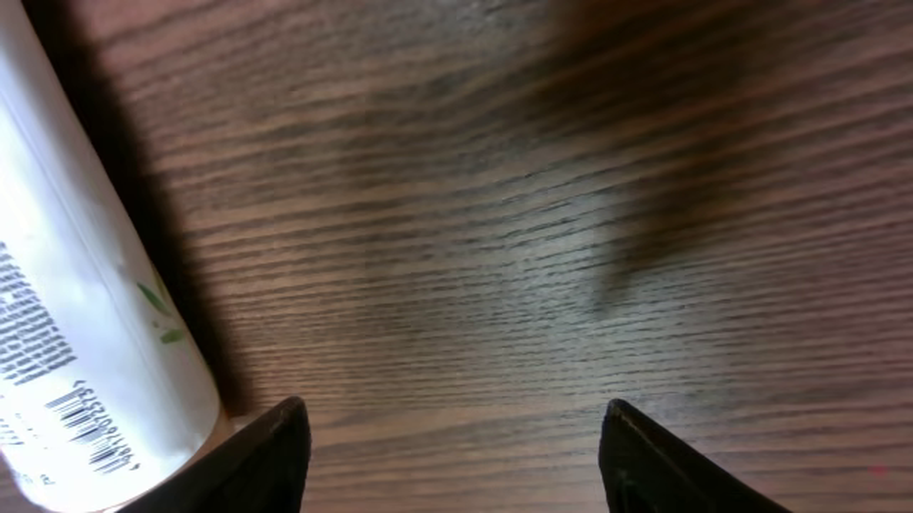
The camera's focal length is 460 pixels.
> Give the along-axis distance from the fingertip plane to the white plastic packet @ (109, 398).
approx. 0.009 meters
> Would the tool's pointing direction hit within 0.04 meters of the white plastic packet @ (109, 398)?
no
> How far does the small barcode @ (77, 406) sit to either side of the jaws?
0.083 meters left
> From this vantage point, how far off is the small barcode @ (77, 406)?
approx. 0.101 meters
